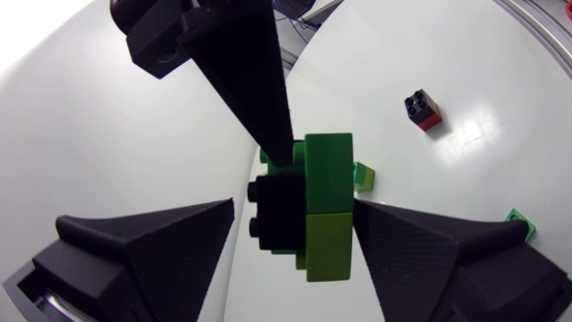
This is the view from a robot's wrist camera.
### Report the depth value at the black brick at (276, 215). No need to be exact.
It's 9 cm away.

### Order the spot at (222, 17) and the spot at (161, 162) by distance to the camera: which is closest?
The spot at (222, 17) is nearer.

### Along the viewing direction, how far away is the lighter green brick at (329, 246)? No need to be exact.
Around 9 cm.

### Can you tell how far the spot at (491, 122) is from the camera? No need to be exact.
The depth is 18 cm.

### Depth to the spot at (319, 95), please. No need to be exact.
Approximately 60 cm.

### Report the depth value at the spot at (211, 232). No need to be exact.
The camera is 9 cm from the spot at (211, 232).

### Which lies at a shorter distance from the camera: the spot at (378, 155) or the spot at (193, 43)?
The spot at (193, 43) is closest.

